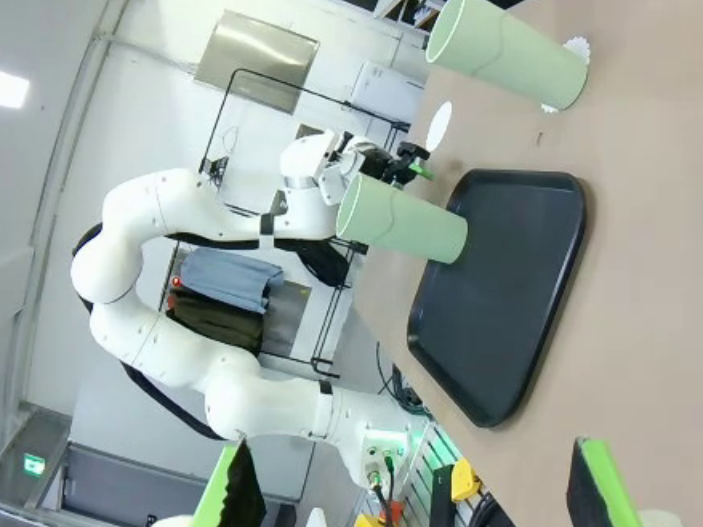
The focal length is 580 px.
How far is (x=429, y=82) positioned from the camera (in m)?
1.15

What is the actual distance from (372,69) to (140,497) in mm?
4094

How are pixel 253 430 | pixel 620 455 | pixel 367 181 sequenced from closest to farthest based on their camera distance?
pixel 620 455
pixel 367 181
pixel 253 430

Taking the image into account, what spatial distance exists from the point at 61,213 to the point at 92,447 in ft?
6.03

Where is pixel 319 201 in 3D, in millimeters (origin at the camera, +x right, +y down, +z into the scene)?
(-56, -107, 995)

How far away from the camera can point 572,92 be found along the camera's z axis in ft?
1.87

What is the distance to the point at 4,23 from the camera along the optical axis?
7.655 feet

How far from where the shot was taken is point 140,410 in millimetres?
4240

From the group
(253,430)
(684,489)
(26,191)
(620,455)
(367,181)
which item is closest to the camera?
(684,489)

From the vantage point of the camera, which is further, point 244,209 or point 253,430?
point 244,209

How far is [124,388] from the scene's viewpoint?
165.54 inches

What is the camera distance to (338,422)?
40.70 inches

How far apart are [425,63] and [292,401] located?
155.67 inches

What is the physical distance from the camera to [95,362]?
414.1 cm

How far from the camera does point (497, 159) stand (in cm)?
73.4

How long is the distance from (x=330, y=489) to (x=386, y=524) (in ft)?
10.18

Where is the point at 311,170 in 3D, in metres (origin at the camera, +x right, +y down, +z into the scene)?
(-0.066, -0.150, 0.935)

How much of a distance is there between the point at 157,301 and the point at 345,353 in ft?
4.89

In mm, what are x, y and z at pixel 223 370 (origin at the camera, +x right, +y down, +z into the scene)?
(-225, 184, 984)

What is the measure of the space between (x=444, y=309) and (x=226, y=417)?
1.452 feet

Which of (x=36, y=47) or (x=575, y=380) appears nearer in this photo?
(x=575, y=380)

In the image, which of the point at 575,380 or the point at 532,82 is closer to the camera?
the point at 575,380

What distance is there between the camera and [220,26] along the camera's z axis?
4115 millimetres
